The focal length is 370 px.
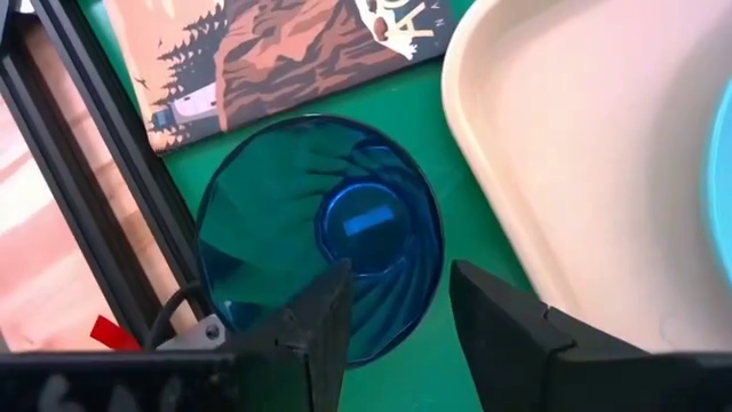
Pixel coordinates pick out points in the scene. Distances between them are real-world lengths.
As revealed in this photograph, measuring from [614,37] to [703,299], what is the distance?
6.37 inches

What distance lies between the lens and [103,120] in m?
0.250

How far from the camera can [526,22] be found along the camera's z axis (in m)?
0.221

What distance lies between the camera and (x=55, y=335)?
0.882ft

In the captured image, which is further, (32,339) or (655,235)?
(32,339)

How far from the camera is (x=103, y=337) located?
0.188 meters

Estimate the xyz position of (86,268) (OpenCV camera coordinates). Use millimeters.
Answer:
(-203, 42, 262)

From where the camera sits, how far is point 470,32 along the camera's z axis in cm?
21.2

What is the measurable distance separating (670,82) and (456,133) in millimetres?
130

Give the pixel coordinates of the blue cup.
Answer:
[320,234]

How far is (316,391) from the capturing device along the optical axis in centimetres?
6.2

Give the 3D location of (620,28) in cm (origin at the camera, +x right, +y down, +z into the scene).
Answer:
(15.0, -10.9, 21.9)

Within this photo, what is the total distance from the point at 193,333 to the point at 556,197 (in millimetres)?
243

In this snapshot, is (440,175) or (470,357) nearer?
(470,357)

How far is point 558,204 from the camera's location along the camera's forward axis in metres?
0.223

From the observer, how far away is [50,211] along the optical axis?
26.3 centimetres

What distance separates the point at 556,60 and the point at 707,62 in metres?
0.082

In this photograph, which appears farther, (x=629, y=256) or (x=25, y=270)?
(x=25, y=270)
